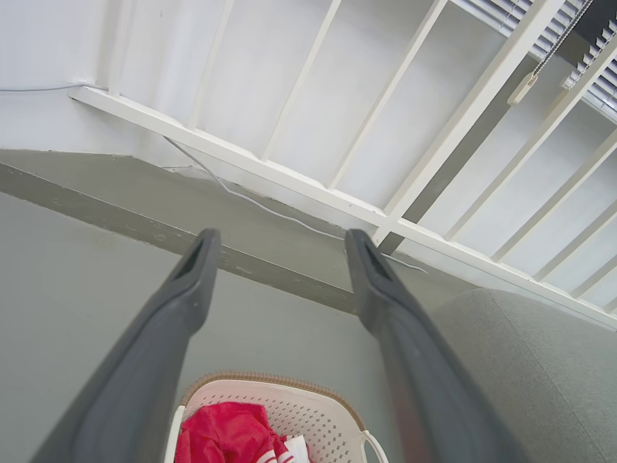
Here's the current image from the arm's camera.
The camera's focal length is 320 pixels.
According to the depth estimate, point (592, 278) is 42.7 inches from the camera.
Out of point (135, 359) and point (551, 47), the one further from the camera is point (551, 47).
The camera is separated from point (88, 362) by 18.6 inches.
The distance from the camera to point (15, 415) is 14.7 inches.
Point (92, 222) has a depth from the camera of 26.5 inches.
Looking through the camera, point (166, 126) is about 27.6 inches away.
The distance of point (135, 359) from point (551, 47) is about 41.1 inches.
